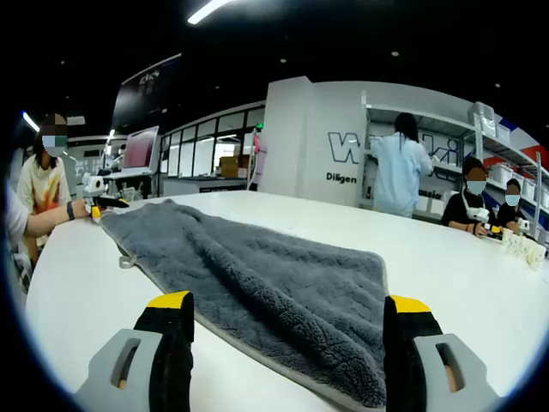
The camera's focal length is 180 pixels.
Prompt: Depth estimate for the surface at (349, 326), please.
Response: ~13.7 centimetres.

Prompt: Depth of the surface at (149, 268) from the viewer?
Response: ~18.8 centimetres.

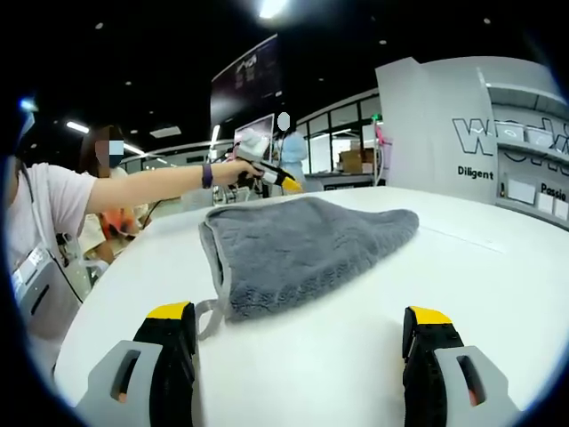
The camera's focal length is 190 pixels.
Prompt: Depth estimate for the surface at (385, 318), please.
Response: ~11.6 centimetres.

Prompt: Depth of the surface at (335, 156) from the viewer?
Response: ~425.9 centimetres.

